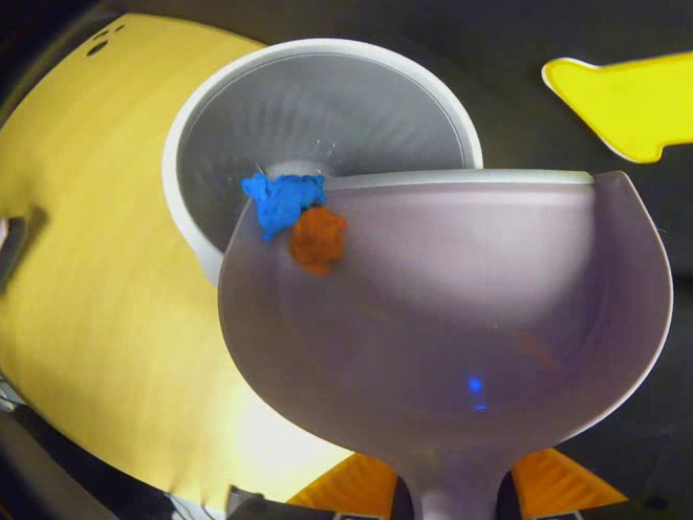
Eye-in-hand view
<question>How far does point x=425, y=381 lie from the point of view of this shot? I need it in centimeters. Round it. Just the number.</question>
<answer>15</answer>
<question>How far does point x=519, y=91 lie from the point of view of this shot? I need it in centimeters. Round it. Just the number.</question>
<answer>26</answer>
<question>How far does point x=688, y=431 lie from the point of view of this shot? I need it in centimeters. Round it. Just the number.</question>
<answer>23</answer>
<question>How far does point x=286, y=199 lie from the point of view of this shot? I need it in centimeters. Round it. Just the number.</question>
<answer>18</answer>
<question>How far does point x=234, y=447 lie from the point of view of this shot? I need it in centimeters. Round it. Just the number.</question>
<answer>38</answer>
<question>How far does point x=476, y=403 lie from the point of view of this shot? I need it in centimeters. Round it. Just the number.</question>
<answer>13</answer>
